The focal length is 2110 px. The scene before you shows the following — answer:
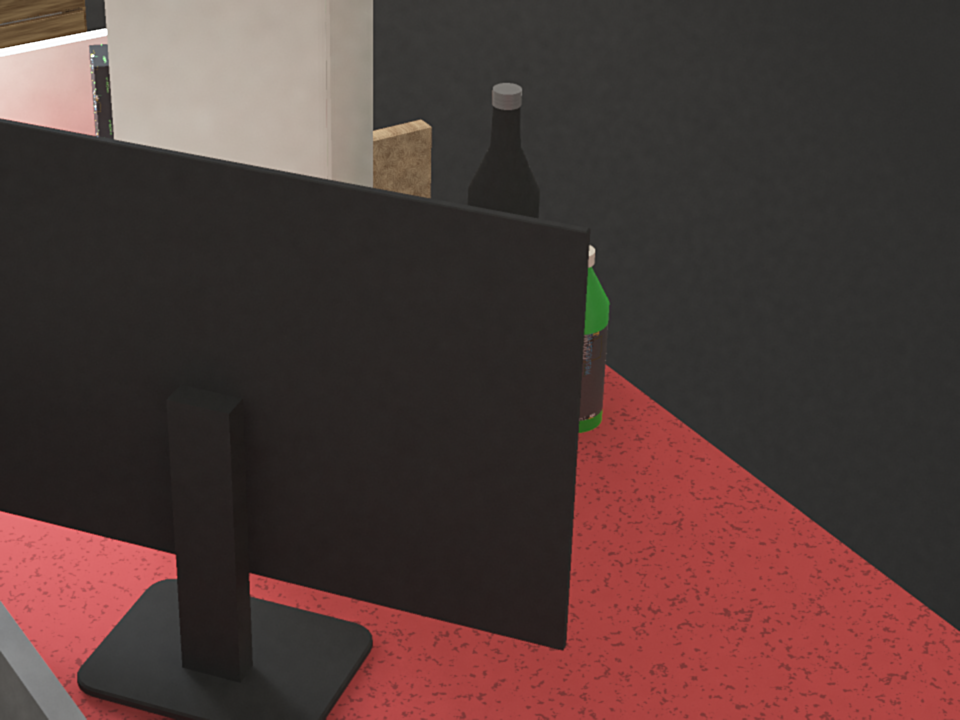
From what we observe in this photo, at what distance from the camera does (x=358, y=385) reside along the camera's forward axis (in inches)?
64.31

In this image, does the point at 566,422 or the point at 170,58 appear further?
the point at 170,58

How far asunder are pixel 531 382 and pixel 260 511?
28.9cm

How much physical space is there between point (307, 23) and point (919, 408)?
2163 mm

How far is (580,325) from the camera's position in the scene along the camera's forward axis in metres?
1.536

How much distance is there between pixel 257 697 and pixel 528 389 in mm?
399

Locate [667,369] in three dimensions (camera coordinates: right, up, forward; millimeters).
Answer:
(339, -17, 3813)

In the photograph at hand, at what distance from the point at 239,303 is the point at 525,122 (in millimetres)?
3149

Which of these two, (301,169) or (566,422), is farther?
(301,169)

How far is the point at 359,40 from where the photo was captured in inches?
84.35

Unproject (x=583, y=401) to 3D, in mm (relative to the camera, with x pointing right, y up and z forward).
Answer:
(105, -42, 2149)

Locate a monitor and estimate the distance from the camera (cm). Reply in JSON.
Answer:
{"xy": [285, 409], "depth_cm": 167.0}

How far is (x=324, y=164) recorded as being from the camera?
1.865 m

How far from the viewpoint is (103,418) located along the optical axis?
174.2cm

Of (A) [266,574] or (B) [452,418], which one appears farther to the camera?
(A) [266,574]

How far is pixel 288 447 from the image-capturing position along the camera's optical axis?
168.8 cm

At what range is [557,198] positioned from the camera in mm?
4405

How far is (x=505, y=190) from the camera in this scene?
7.192 ft
